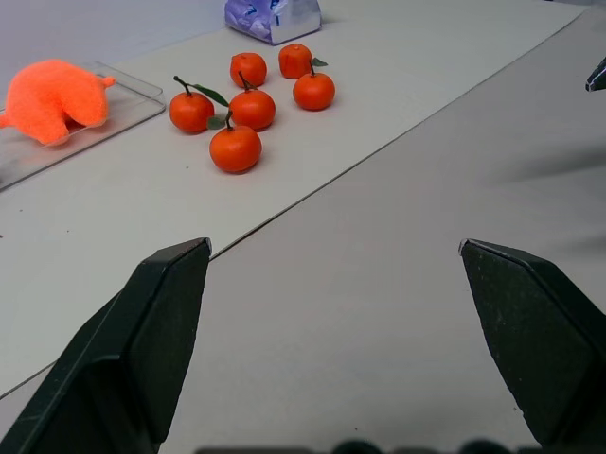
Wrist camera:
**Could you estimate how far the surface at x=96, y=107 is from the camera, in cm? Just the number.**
39.2

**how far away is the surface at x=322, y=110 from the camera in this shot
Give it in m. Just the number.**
0.422

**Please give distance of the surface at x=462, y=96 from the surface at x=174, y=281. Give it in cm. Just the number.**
43.9

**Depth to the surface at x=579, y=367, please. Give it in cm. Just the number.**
6.1

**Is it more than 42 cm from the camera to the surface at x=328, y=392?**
No.

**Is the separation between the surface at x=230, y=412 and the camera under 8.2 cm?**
No.

